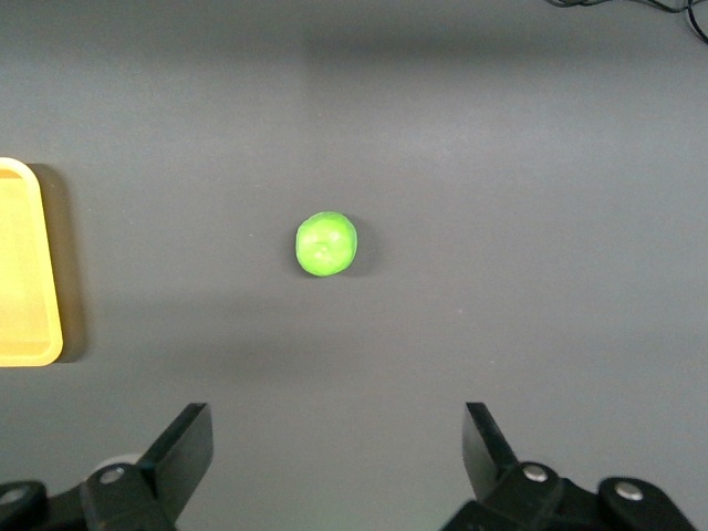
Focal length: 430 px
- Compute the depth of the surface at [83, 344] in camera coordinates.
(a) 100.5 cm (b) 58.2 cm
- b
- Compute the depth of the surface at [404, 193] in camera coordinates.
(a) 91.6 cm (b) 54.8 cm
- b
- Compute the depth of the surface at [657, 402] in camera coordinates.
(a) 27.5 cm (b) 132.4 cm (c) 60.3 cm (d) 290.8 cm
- c
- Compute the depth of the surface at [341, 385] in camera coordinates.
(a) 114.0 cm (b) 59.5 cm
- b
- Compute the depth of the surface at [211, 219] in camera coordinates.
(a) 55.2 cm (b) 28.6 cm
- a
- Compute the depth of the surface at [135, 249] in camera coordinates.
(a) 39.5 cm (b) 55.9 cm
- b
